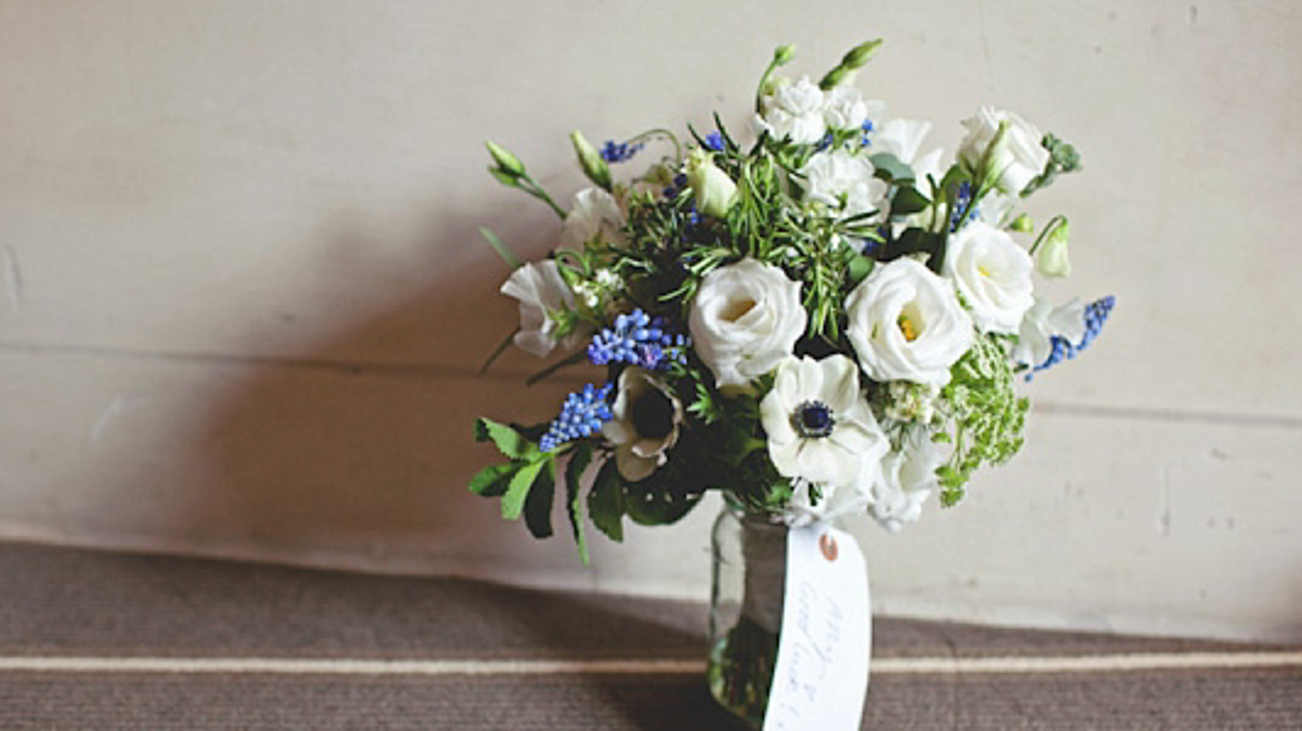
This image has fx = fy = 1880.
- I'd like the distance from the camera to the glass mason jar seen at (746, 609).
[1] 94.6 cm
[2] 60.7 cm
- 1
- distance camera the white anemone flower seen at (819, 421)
[1] 44.7 cm
[2] 81.7 cm
- 2
- Who's closer to the camera, the flower bouquet seen at (782, 331) or the point at (1217, 509)?
[1] the point at (1217, 509)
[2] the flower bouquet seen at (782, 331)
- 2
- If I'm looking through this camera, how far away is the paper gift tag seen at (819, 656)?
[1] 428.4 cm
[2] 196.9 cm
[3] 90.5 cm
[4] 932.1 cm
- 3
- Is the point at (89, 18) nearer the camera than the point at (802, 614), or is it the reverse?
[1] the point at (802, 614)
[2] the point at (89, 18)
- 1
